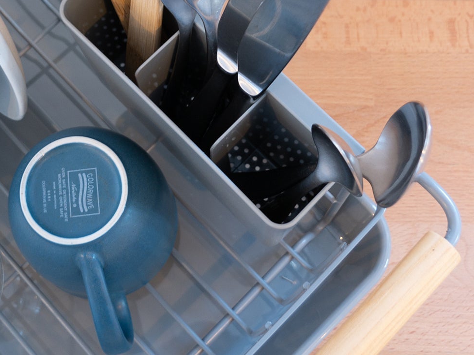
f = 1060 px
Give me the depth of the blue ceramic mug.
The distance from the camera to the blue ceramic mug comes out to 535 millimeters.
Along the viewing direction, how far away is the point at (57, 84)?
The estimated depth of the point at (57, 84) from the camera is 667 millimeters.
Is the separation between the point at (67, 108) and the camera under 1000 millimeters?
yes
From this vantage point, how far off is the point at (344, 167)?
Along the camera's viewing axis, the point at (344, 167) is 501 millimeters out.
